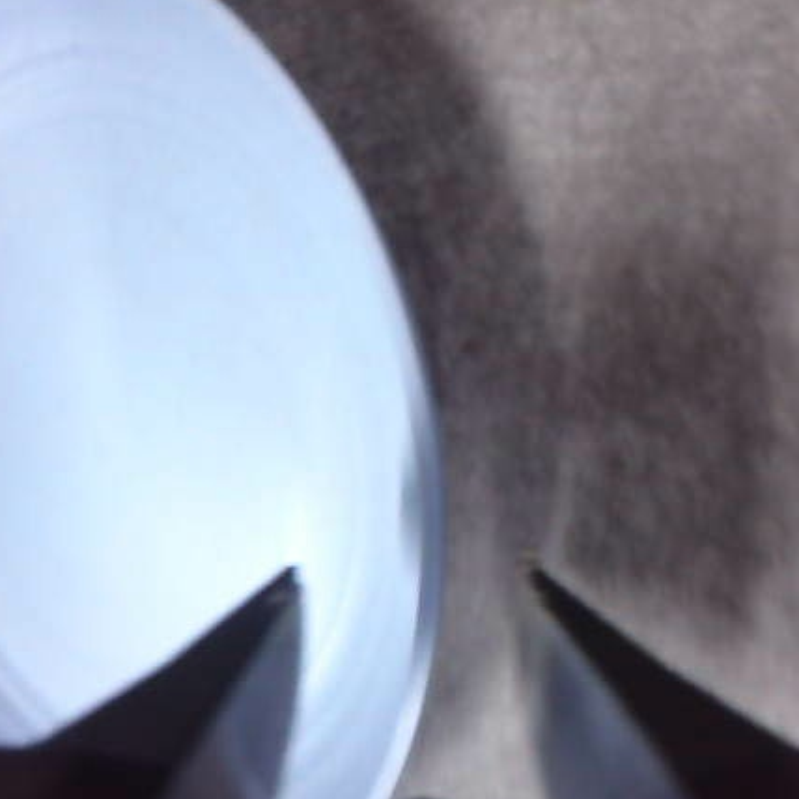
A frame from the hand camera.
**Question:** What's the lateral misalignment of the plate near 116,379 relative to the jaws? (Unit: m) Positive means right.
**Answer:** -0.063

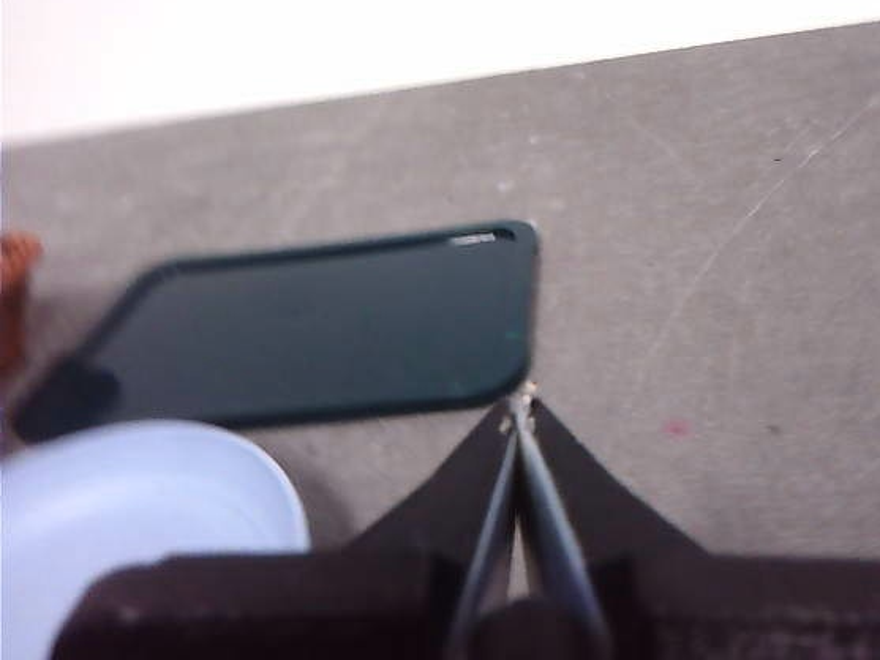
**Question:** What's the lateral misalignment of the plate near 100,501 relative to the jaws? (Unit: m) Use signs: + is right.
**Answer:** -0.183

